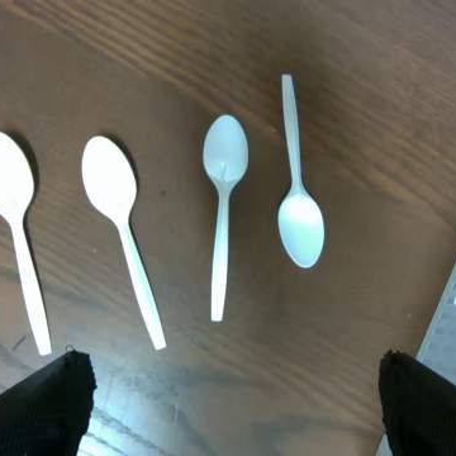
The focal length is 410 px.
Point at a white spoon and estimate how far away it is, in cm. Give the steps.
Pixel: (224, 143)
Edges: (226, 115), (226, 288)
Apparent size = 288 - 115 = 173 px
Actual size ~ 14.3 cm
Depth = focal length * actual size / apparent size = 410 * 14.3 / 173 = 33.9 cm
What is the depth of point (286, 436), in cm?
32.1
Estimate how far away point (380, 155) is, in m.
0.362
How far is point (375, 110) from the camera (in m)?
0.367
